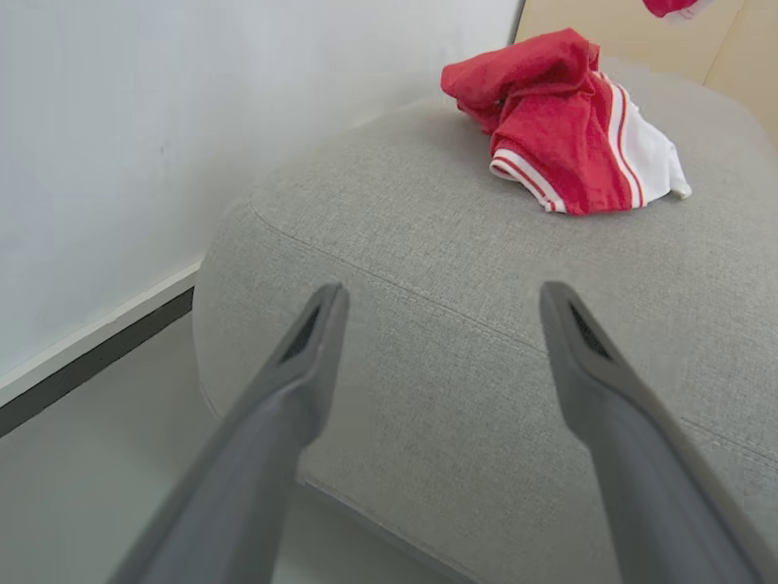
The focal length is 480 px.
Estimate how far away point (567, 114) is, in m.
0.376
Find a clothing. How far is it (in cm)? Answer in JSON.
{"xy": [580, 147], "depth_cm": 37.0}
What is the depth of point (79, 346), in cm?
55.3
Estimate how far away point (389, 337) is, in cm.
32.7
